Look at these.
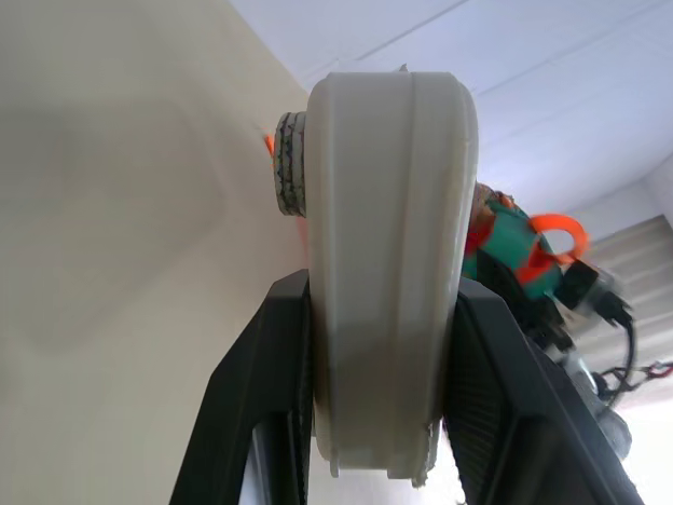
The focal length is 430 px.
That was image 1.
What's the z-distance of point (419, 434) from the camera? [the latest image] That's 81 mm.
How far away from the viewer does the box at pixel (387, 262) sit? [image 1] It's 68 mm away.
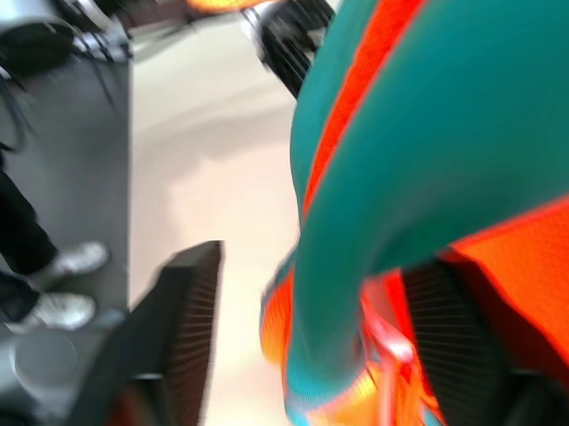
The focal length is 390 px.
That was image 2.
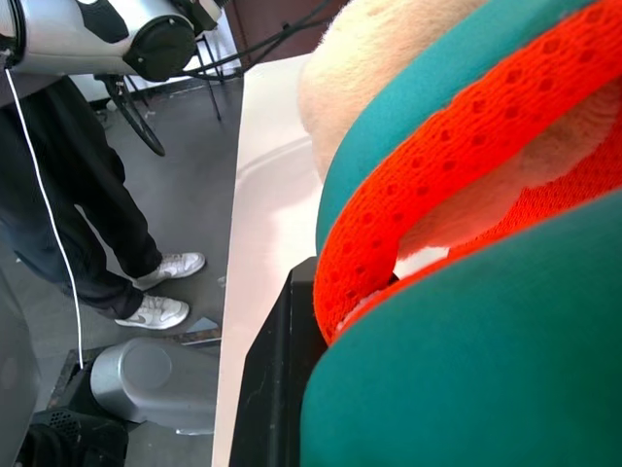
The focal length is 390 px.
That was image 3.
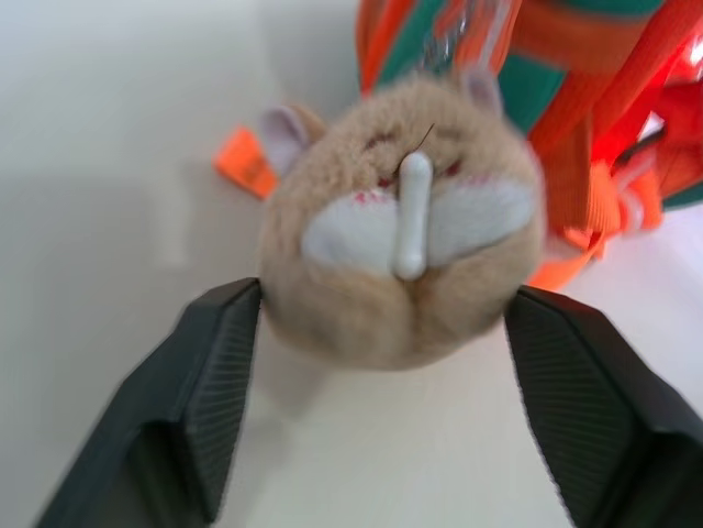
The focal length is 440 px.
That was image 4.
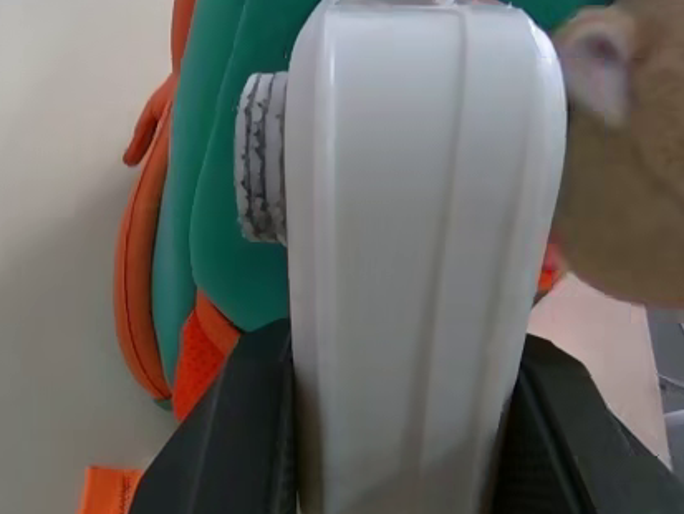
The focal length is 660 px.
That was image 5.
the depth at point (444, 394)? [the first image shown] 78 mm.
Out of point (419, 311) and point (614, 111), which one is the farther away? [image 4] My answer is point (614, 111).
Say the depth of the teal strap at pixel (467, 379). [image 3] Close to 45 mm.
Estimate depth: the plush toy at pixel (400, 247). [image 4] It's about 89 mm away.
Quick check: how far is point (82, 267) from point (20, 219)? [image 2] Roughly 206 mm in a straight line.
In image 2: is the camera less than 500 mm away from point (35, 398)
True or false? true
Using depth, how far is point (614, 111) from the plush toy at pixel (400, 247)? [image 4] Looks like 104 mm.
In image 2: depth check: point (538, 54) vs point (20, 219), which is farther Point (20, 219), by depth.
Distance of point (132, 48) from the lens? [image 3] It's about 310 mm away.
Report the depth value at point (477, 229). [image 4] I'd estimate 90 mm.
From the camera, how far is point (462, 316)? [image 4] Approximately 90 mm.
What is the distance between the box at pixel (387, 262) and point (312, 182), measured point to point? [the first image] roughly 18 mm
